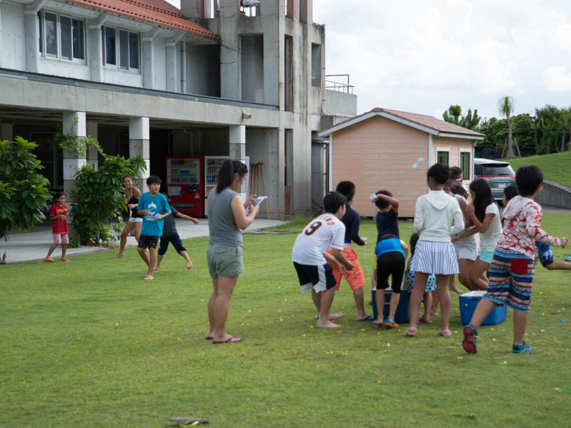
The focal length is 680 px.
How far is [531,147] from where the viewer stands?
5611cm

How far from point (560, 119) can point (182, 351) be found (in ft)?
172

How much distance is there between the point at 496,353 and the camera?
6.19m

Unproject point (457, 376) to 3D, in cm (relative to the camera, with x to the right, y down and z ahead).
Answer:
(138, 130, 547)

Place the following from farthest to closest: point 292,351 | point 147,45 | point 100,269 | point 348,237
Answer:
point 147,45
point 100,269
point 348,237
point 292,351

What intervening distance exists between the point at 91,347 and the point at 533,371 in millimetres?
4055

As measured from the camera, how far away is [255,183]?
2706cm

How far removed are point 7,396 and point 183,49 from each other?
22.6 metres

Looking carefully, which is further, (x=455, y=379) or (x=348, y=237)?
(x=348, y=237)

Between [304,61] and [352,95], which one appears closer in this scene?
[304,61]

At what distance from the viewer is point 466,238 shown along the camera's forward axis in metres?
7.89

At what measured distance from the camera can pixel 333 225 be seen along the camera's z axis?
6938 millimetres

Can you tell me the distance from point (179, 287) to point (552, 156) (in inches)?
1460

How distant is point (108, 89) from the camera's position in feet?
58.5

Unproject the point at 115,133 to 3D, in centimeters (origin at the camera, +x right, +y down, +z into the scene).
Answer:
(-705, -335, 2812)

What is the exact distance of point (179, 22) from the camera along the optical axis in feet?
84.0

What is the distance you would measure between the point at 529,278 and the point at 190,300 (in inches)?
189

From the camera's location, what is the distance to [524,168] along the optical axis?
6259 mm

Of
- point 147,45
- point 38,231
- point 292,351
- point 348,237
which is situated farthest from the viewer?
point 147,45

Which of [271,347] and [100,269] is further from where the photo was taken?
[100,269]

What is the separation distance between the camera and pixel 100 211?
53.4 ft

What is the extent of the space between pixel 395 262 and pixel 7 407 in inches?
155

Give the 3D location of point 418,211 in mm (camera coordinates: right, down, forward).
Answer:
(1331, -27, 6839)
